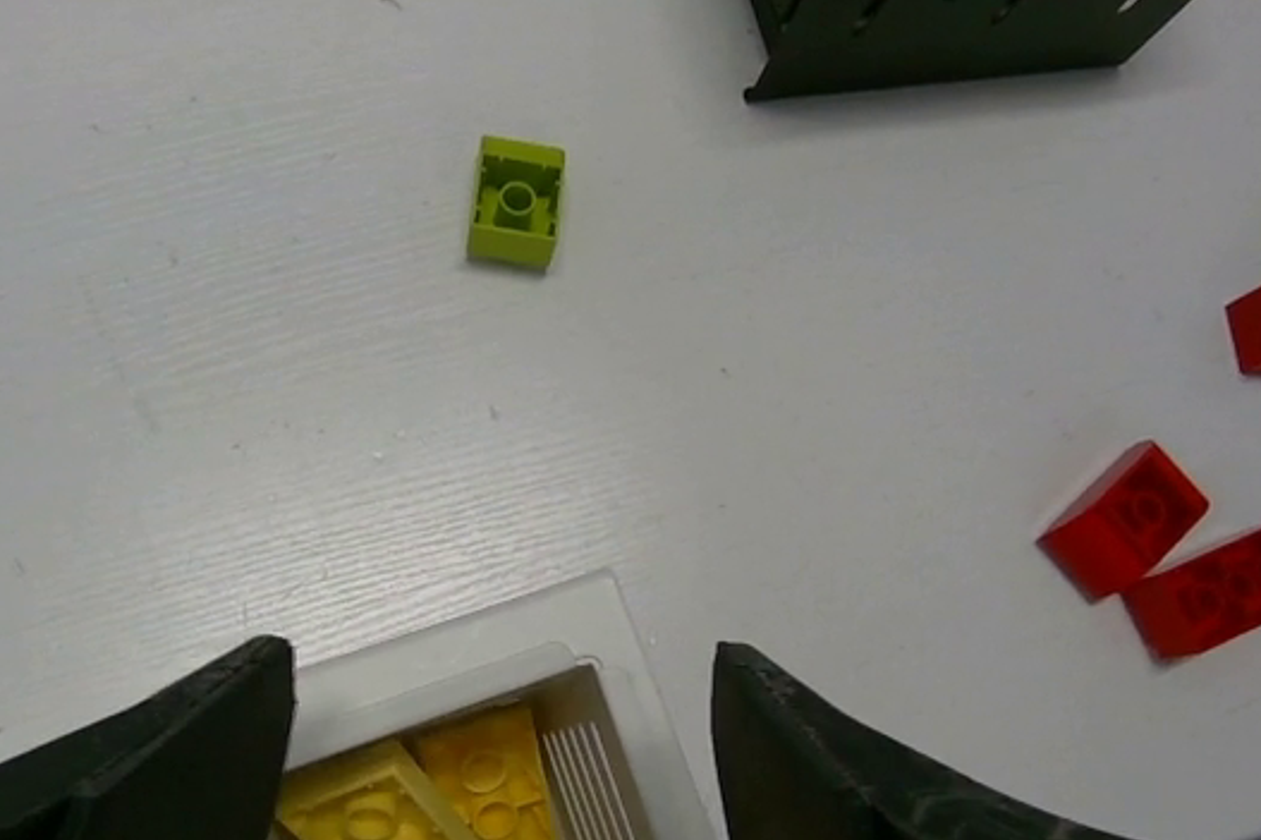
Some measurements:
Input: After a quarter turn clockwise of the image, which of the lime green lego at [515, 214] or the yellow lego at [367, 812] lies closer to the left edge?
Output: The yellow lego
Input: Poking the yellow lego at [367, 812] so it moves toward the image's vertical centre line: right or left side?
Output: Left
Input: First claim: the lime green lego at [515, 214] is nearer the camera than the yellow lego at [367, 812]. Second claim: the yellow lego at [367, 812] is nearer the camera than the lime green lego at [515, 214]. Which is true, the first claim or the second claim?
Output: The second claim
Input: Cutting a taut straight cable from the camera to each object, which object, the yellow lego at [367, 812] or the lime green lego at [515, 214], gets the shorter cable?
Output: The yellow lego
